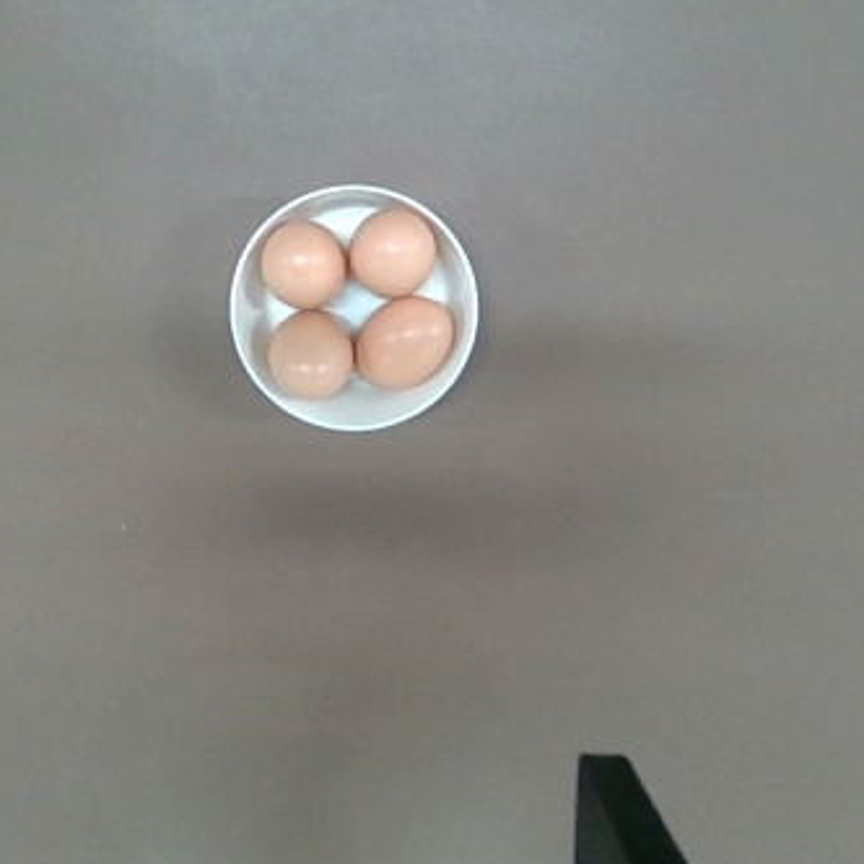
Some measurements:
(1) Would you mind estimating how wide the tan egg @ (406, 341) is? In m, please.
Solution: 0.047m
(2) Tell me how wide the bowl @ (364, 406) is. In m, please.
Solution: 0.120m
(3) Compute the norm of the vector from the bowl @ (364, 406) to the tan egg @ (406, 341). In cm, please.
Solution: 4.1cm
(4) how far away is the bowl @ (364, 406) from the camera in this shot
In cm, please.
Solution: 50.6cm
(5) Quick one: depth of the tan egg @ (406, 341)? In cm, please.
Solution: 49.0cm
